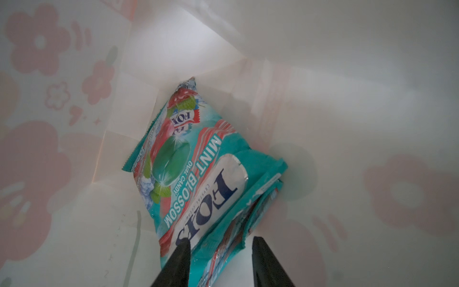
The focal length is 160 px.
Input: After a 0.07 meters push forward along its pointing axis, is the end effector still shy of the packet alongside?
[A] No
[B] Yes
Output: A
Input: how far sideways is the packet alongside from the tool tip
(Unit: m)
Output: 0.007 meters to the left
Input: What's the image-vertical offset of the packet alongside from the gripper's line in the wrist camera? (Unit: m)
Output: 0.015 meters up
